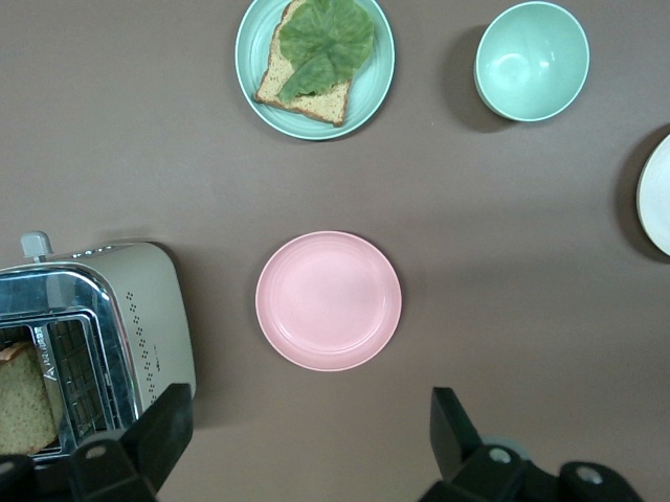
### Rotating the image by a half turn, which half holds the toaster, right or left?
right

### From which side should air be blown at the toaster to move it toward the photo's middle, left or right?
left

